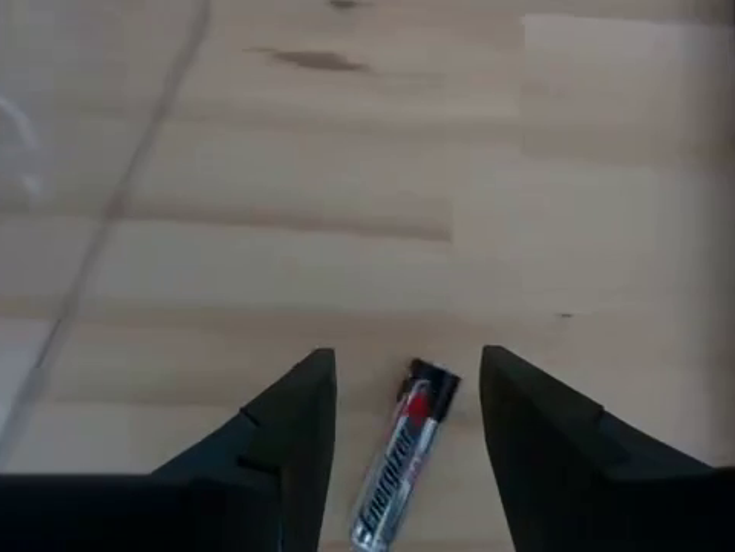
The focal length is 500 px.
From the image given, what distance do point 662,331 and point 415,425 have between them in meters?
0.078

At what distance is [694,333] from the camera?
0.484 ft

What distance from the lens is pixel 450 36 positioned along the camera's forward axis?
149 millimetres

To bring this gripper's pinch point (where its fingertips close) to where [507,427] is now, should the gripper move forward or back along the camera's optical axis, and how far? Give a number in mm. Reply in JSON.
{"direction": "back", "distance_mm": 24}

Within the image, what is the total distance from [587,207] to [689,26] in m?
0.067

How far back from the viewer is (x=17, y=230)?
0.437 feet

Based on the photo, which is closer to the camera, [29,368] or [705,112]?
[29,368]

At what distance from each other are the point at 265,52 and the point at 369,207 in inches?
2.14

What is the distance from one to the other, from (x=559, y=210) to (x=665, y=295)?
0.130ft

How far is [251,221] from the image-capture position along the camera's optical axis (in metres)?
0.139

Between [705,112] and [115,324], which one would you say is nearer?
[115,324]

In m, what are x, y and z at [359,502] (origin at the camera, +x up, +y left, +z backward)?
(-0.061, 0.002, -0.135)

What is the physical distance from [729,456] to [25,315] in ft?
0.662

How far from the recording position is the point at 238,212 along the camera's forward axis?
0.456ft

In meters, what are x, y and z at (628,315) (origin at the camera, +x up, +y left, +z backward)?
(-0.011, -0.076, -0.146)

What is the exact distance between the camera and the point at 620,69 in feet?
0.502

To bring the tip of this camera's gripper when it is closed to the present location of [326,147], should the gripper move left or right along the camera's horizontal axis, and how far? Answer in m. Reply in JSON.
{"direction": "left", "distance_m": 0.019}

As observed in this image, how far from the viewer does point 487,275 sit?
0.144m

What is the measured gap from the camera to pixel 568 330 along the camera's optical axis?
14.4 centimetres

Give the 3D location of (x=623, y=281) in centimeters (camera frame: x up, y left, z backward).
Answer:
(-0.2, -7.5, -14.7)

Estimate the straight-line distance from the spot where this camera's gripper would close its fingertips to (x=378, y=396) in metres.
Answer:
0.032

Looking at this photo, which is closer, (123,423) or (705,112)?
(123,423)

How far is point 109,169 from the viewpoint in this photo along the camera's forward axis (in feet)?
0.449

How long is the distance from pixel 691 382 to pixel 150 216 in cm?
16.1

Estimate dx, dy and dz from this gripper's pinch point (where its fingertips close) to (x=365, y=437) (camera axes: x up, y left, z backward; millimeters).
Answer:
(-25, 8, -27)
